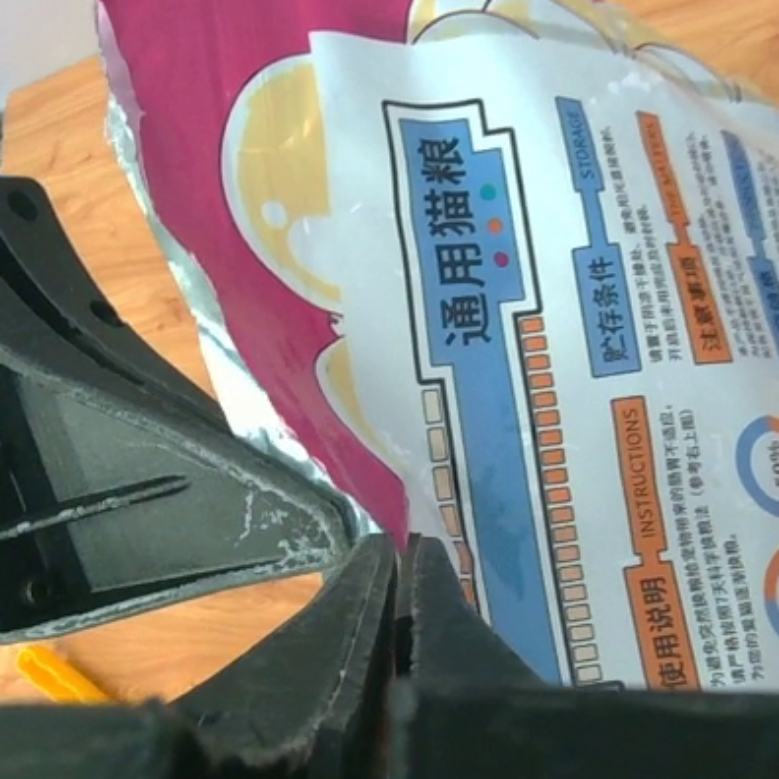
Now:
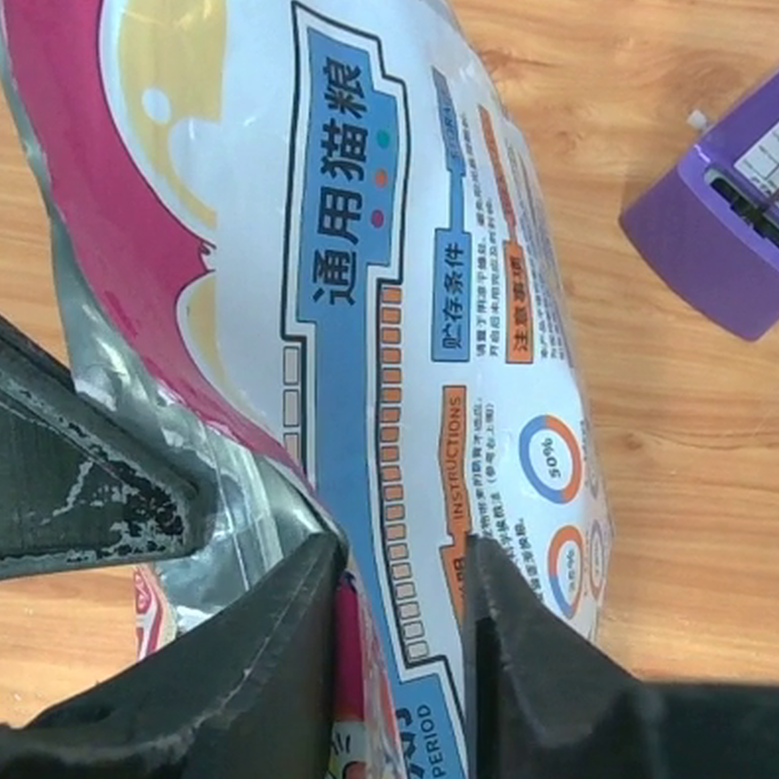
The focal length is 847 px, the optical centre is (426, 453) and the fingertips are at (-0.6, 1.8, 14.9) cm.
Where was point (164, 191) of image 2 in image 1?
[290, 280]
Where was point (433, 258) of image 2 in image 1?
[575, 278]
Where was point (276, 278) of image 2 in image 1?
[404, 332]
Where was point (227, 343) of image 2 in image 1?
[365, 395]
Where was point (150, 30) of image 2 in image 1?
[261, 158]
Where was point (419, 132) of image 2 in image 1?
[535, 170]
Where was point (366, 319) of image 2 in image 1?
[507, 352]
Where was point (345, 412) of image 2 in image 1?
[497, 441]
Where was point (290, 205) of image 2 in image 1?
[407, 267]
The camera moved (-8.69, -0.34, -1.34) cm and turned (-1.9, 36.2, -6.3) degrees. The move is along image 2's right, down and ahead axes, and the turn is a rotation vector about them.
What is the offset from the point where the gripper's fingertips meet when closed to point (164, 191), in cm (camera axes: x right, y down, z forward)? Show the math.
In image 1: (290, 280)
Lens distortion: small
Corrected for the turn = (290, 280) rotated by (1.9, -36.2, 6.3) degrees = (-398, 117)
Disparity in x = -398 - 164 = -562 px
Pixels from centre = -398 - 426 = -824 px
Depth = (focal length * move right - pixels from centre * move ahead) / disparity = (847 * (-8.69) - (-824) * (-1.34)) / (-562) = (-7360.43 - 1104.16) / (-562) = -8464.59 / (-562) = 15.1 cm
Right of the camera = (x - centre x) * depth / focal length = (164 - 426) * 15.1 / 847 = -4.7 cm
Down from the camera = (y - centre y) * depth / focal length = (191 - 453) * 15.1 / 847 = -4.7 cm
Offset = (right, down, depth) - fingertips = (-4.7, -4.7, 15.1) - (-0.6, 1.8, 14.9) = (-4.1, -6.5, 0.2) cm
Is that point where the fingertips would close? no
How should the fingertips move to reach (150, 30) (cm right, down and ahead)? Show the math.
In image 1: (261, 158)
Lens distortion: small
Corrected for the turn = (261, 158) rotated by (1.9, -36.2, 6.3) degrees = (-436, -71)
Disparity in x = -436 - 150 = -586 px
Pixels from centre = -436 - 426 = -862 px
Depth = (focal length * move right - pixels from centre * move ahead) / disparity = (847 * (-8.69) - (-862) * (-1.34)) / (-586) = (-7360.43 - 1155.08) / (-586) = -8515.51 / (-586) = 14.5 cm
Right of the camera = (x - centre x) * depth / focal length = (150 - 426) * 14.5 / 847 = -4.7 cm
Down from the camera = (y - centre y) * depth / focal length = (30 - 453) * 14.5 / 847 = -7.2 cm
Offset = (right, down, depth) - fingertips = (-4.7, -7.2, 14.5) - (-0.6, 1.8, 14.9) = (-4.1, -9.0, -0.4) cm
Is that point where the fingertips would close? no
